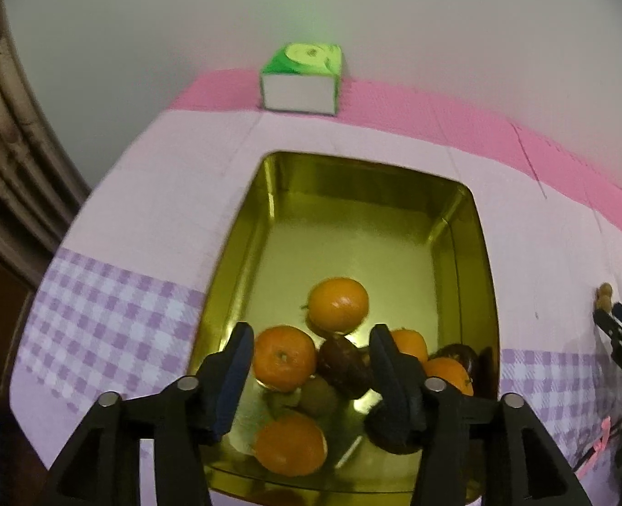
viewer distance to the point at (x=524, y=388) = 16.0 cm.
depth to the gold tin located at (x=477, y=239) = 18.0 cm.
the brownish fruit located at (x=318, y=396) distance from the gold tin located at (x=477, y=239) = 15.2 cm.
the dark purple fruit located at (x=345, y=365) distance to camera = 13.9 cm.
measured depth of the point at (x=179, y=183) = 25.8 cm.
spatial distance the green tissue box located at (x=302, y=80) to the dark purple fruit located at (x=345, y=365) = 30.1 cm.
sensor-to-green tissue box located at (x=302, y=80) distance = 28.7 cm.
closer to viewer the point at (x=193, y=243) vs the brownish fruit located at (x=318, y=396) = The brownish fruit located at (x=318, y=396).
